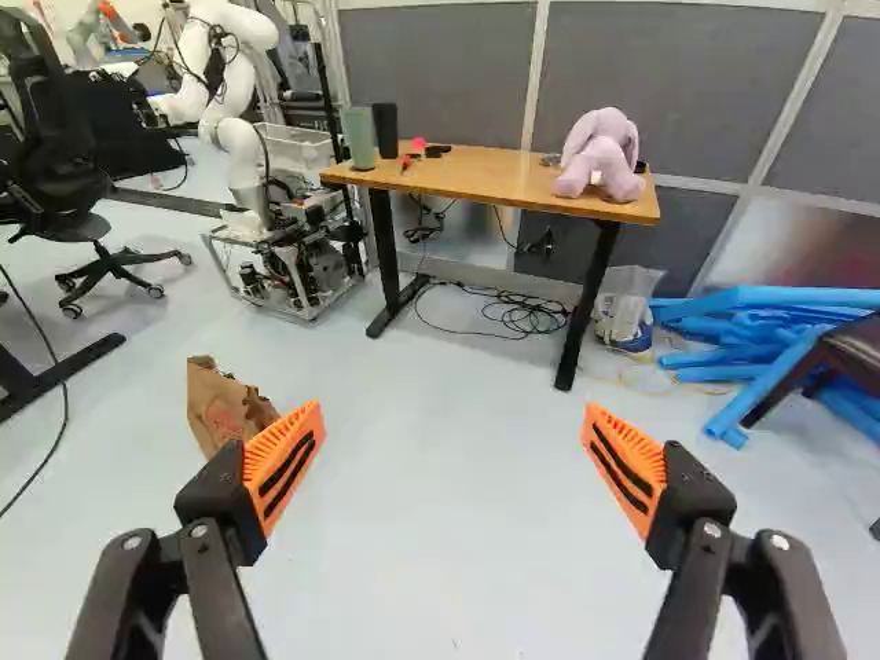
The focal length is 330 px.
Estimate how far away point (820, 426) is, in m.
1.168
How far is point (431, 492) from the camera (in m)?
0.997
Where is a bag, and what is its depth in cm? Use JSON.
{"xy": [217, 402], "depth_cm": 97.0}
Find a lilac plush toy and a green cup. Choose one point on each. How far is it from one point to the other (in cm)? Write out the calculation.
Lilac plush toy: pixel (604, 154), depth ≈ 87.4 cm
Green cup: pixel (359, 138), depth ≈ 103.5 cm
Difference in the image plane ≈ 71.5 cm
Depth difference = 103.5 − 87.4 = 16.1 cm
Total distance = √(difference in the image plane² + depth difference²) = √(71.5² + 16.1²) = 73.3 cm
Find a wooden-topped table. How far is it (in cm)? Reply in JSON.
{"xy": [481, 178], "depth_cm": 106.2}
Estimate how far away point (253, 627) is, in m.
0.081
